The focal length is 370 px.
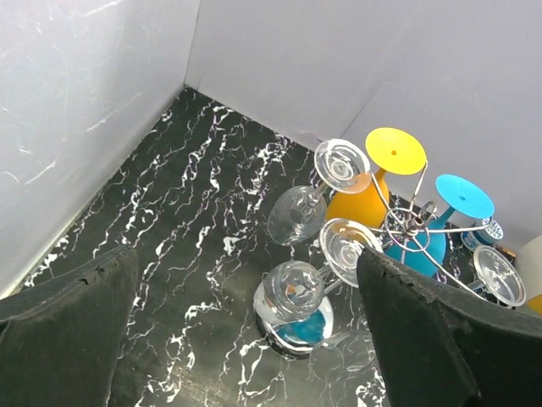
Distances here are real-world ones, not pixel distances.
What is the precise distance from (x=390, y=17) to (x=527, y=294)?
2.021 ft

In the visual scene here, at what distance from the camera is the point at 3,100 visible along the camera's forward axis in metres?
0.36

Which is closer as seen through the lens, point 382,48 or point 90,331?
point 90,331

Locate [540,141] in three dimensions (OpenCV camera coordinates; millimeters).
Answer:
(551, -127, 770)

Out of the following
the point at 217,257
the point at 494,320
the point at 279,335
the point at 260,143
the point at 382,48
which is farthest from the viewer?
the point at 260,143

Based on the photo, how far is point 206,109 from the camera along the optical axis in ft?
2.84

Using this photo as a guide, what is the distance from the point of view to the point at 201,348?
1.875 ft

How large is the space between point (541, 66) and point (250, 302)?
669mm

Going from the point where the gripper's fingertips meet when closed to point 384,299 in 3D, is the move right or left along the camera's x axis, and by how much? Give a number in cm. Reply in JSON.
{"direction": "right", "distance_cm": 4.6}

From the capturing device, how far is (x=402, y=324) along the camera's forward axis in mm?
105

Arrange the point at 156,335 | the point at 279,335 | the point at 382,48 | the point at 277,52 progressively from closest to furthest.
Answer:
the point at 156,335 < the point at 279,335 < the point at 382,48 < the point at 277,52

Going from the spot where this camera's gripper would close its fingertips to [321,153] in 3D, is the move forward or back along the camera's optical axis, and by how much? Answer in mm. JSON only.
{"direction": "forward", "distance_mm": 252}

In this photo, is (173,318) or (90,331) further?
(173,318)

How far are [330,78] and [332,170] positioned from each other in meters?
0.46

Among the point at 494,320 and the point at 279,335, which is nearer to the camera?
the point at 494,320

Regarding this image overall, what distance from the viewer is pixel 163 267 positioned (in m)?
0.62

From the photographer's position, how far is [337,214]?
0.48 m

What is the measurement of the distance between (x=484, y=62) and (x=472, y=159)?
228 millimetres

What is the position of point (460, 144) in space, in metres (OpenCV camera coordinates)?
(0.415, -0.130, 0.824)

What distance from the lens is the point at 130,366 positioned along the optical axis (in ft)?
1.72

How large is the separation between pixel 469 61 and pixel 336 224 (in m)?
0.54

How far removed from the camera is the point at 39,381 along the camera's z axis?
7.6 centimetres

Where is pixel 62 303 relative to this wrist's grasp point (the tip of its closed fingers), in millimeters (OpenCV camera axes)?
(-41, 5, -64)

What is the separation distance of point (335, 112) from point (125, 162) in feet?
1.55

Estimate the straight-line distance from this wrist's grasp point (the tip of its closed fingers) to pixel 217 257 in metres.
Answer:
0.53

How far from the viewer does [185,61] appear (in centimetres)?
82.7

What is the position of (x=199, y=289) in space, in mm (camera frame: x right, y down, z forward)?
(-124, 148, 623)
